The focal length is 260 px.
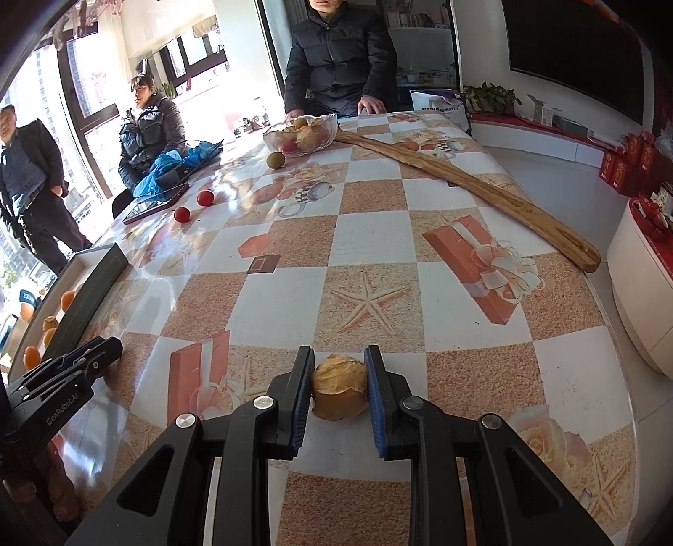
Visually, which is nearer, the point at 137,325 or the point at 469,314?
the point at 469,314

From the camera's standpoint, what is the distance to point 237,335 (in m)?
0.15

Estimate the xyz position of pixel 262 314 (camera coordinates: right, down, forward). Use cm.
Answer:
(-4.9, 1.8, 16.2)

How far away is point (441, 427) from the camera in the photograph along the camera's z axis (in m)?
0.06

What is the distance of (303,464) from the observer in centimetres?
9.7

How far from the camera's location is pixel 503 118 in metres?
1.32

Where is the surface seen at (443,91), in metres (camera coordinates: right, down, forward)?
(0.641, -1.201, 1.162)

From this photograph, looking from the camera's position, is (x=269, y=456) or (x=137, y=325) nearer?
(x=269, y=456)

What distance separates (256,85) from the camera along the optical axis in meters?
1.13

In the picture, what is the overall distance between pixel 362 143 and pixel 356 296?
11.11 inches

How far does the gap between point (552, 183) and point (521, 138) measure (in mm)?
445

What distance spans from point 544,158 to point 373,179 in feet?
6.89

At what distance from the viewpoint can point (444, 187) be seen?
22.7 centimetres

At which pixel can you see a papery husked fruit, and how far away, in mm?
(339,387), 95 mm

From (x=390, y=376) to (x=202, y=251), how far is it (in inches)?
8.44

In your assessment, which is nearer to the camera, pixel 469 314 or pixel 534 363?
pixel 534 363

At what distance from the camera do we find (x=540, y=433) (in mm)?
79

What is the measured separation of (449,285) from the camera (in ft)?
0.49
